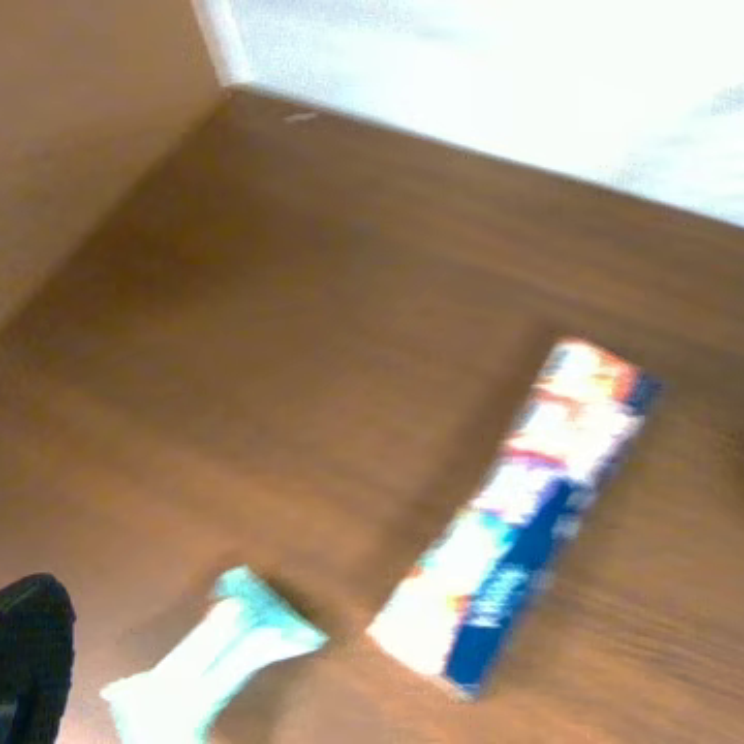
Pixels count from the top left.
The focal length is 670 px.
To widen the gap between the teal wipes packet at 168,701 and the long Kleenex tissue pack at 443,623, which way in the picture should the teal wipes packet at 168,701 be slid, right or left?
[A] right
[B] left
[B]
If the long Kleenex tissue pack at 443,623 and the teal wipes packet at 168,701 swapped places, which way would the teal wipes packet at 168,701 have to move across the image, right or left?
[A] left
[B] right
[B]
